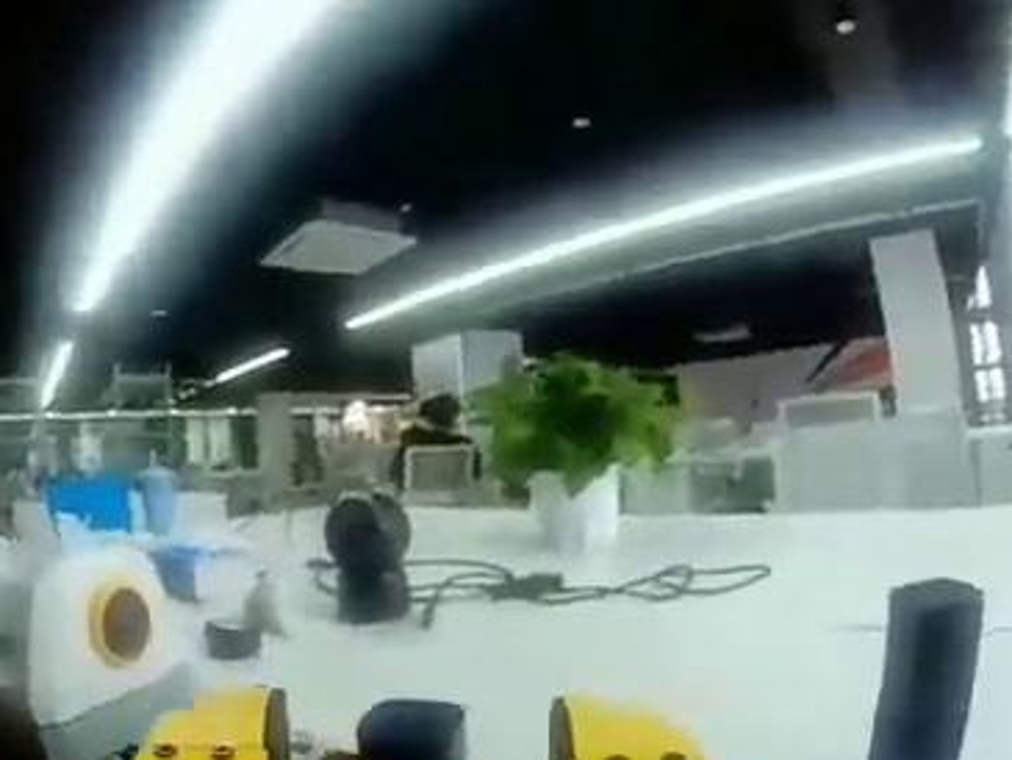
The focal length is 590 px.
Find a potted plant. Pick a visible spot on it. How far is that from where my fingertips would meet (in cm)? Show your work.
Where the fingertips would meet: pixel (493, 656), depth ~ 12.8 cm
Potted plant: pixel (572, 420), depth ~ 86.5 cm
Ahead = object depth - fingertip depth = 86.5 - 12.8 = 73.7 cm
Right of the fingertips ~ 18.1 cm
Down from the fingertips ~ -5.0 cm
Straight-line distance = sqrt(ahead**2 + right**2 + down**2) = sqrt(73.7**2 + 18.1**2 + (-5.0)**2) = 76.1 cm
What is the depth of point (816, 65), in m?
2.078
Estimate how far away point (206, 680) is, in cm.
42.9
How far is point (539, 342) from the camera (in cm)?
540.1
